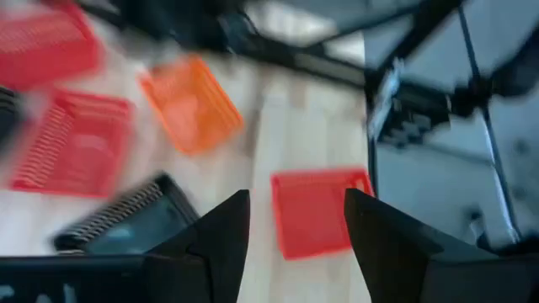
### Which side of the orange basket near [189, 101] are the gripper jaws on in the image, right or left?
right

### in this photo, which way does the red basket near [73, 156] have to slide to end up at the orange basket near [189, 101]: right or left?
right

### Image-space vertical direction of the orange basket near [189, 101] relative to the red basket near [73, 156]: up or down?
up

